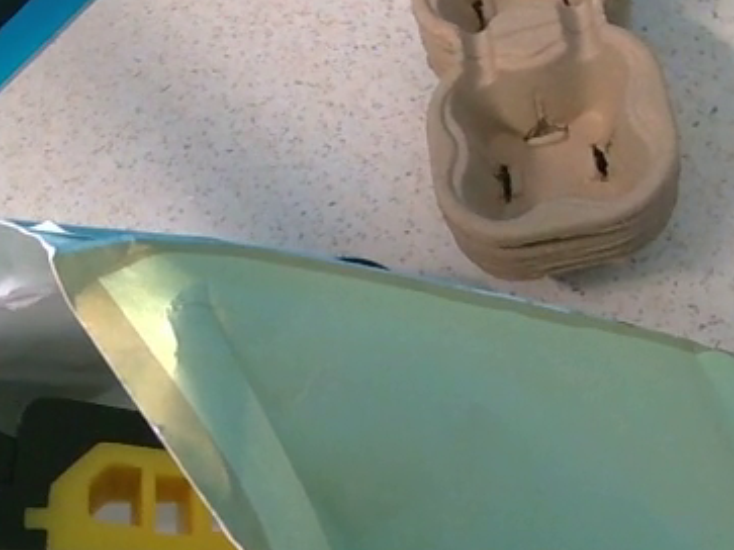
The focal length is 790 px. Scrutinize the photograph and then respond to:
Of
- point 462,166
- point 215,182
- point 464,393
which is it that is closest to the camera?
point 464,393

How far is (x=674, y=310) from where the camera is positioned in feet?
1.289

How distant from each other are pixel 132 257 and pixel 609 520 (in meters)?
0.093

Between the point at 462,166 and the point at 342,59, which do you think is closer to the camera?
the point at 462,166

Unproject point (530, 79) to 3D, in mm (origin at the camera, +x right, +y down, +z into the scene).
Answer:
(77, -92, 387)

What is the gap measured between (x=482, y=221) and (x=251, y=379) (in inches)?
10.50

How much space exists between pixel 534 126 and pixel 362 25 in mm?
182

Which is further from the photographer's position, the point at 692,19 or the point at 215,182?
the point at 215,182

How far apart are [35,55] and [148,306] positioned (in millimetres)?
641

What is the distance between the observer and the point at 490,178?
1.280ft

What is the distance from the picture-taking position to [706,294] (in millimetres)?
391

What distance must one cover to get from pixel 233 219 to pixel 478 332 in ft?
1.269

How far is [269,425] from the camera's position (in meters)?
0.096

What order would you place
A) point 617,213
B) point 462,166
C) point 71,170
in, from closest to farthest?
point 617,213 < point 462,166 < point 71,170

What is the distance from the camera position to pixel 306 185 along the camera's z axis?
500mm

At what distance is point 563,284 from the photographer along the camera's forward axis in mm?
417

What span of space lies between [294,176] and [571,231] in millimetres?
215

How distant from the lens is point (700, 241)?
15.85 inches

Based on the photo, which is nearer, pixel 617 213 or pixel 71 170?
pixel 617 213

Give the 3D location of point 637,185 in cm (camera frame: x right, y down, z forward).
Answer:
(11.3, -3.7, 33.7)

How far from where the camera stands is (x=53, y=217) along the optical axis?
0.564 metres

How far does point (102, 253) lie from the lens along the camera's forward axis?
93 millimetres

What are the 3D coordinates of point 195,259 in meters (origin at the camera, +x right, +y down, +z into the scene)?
(-0.022, -0.002, 0.103)
